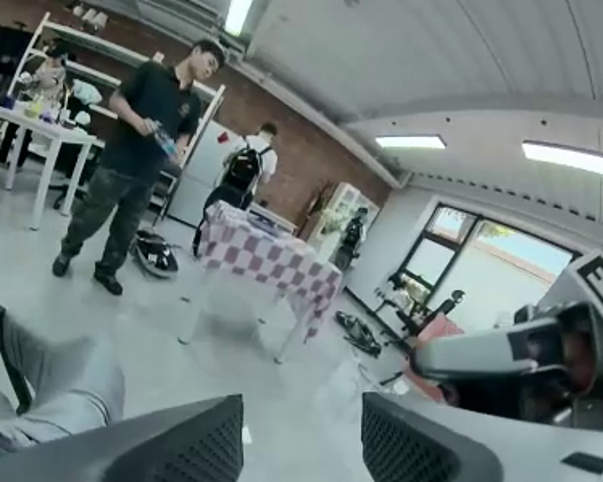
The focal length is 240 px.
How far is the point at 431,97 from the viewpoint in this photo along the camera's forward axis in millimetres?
2519

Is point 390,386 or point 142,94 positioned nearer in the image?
point 142,94

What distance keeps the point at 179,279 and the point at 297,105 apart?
3.46 m

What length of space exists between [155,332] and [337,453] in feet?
4.21

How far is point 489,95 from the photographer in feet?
6.17

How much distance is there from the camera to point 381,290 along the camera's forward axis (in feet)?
15.45

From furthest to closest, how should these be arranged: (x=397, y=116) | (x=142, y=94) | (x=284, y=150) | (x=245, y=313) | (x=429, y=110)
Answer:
(x=284, y=150), (x=397, y=116), (x=429, y=110), (x=245, y=313), (x=142, y=94)

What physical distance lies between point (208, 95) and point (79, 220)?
2.92 metres

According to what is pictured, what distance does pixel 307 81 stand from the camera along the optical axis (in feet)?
12.28

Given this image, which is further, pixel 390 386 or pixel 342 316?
pixel 342 316

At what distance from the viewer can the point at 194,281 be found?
6.946ft

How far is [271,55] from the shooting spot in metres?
3.39

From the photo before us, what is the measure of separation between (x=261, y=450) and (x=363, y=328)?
7.962 ft

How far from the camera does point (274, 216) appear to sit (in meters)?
4.50

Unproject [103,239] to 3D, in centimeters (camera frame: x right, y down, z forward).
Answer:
(-178.4, -7.1, 187.1)

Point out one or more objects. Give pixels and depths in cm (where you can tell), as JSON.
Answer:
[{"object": "person", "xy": [139, 163], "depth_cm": 118.1}, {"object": "garment", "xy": [57, 386]}]

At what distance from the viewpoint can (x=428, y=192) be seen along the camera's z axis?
184.74 inches

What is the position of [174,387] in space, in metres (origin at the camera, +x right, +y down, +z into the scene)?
(-0.632, 0.702, 0.978)
